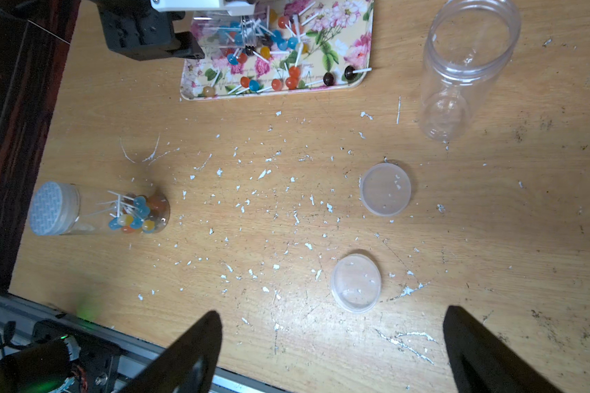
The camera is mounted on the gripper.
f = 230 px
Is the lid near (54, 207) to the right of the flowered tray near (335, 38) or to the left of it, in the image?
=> left
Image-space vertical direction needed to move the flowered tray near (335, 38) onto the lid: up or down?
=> down
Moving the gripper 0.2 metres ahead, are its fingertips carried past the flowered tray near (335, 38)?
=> No.
